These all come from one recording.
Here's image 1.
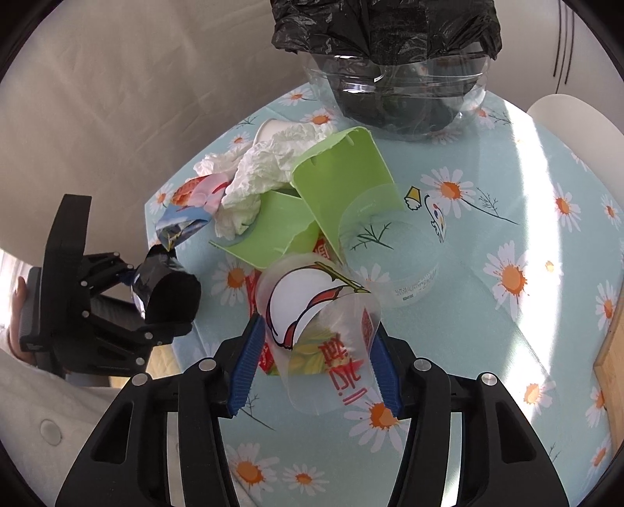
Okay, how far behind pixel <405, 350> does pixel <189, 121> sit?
Pixel <189, 121> sits 378 millimeters further back.

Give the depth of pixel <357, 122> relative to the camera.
I'd estimate 240 millimeters.

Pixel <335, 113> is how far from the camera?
Looks like 264 millimeters.

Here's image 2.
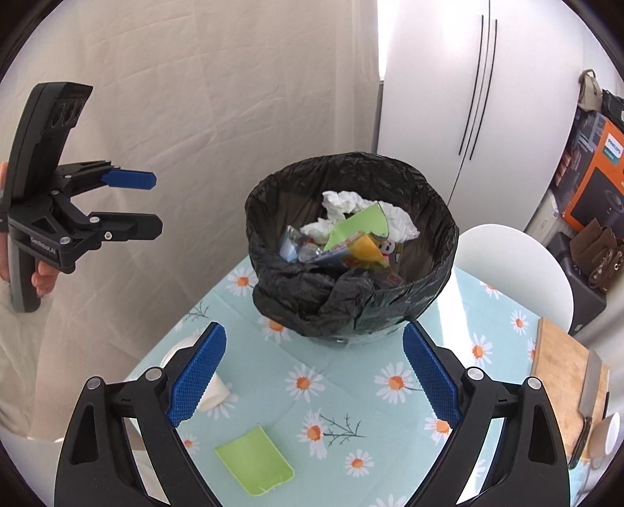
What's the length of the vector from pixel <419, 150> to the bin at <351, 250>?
Around 1162 millimeters.

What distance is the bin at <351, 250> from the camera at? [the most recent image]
Roughly 276 millimeters from the viewpoint.

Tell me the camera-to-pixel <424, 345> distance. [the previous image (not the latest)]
It's about 160 millimeters away.

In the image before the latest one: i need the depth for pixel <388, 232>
204 millimeters, roughly.

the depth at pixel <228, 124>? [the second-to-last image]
539 millimeters.

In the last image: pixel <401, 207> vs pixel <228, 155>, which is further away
Pixel <228, 155> is further away.

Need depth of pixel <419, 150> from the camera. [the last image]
1116 millimeters.

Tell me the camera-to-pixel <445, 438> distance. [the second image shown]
It's about 229 millimeters away.

